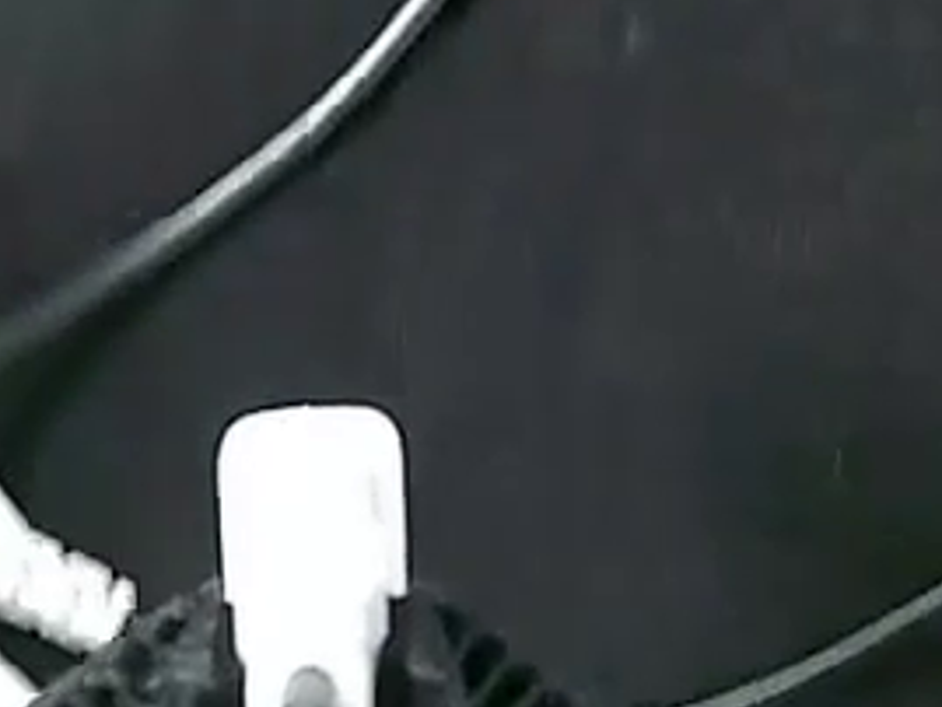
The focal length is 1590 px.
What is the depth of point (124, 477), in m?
0.213
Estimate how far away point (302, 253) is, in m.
0.216
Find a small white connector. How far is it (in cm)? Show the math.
Position in the image: (313, 523)
Edges: (222, 588), (407, 588)
Apparent span = 407 - 222 = 185 px
Physical span ~ 1.6 cm
Depth = focal length * physical span / apparent span = 1590 * 1.6 / 185 = 13.8 cm
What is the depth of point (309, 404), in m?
0.213
